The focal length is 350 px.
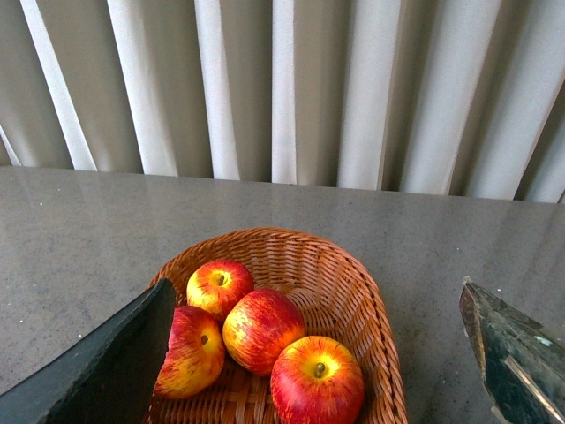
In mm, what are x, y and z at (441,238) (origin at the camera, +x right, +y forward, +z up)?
(253, 555, -35)

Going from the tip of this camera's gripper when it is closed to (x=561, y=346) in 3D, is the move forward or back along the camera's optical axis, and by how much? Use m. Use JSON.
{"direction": "back", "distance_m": 0.031}

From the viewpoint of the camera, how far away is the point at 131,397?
0.078m

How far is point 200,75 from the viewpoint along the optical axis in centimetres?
64.7

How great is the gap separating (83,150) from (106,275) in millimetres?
366

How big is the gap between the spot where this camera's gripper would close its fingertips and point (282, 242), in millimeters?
332

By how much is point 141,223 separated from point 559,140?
72.8 cm

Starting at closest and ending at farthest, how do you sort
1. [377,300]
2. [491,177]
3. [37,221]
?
[377,300]
[37,221]
[491,177]

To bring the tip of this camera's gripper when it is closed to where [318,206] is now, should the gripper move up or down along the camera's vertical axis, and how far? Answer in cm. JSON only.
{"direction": "up", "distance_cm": 4.1}

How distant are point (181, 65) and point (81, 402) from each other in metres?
0.655

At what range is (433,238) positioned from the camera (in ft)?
1.819

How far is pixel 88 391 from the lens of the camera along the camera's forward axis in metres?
0.063

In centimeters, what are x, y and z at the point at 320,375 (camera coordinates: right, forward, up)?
(2.9, 26.0, -11.8)

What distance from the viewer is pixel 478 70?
54.1cm

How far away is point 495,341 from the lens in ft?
0.271

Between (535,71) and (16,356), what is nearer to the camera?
(16,356)

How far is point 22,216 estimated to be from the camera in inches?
23.75

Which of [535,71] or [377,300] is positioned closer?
[377,300]

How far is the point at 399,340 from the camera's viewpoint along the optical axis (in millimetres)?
386

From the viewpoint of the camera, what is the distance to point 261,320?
0.297 metres

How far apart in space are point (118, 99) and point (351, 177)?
18.80 inches

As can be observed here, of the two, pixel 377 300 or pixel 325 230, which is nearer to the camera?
pixel 377 300

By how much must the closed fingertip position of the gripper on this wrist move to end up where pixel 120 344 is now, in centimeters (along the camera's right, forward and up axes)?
(-4.2, -3.0, -0.5)

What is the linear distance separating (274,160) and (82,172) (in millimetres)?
427

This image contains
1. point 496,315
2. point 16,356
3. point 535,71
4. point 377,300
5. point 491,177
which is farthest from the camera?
point 491,177

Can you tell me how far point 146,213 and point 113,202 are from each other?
8.4 cm

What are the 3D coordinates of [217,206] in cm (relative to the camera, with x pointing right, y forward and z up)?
(-11.5, 63.3, 1.9)
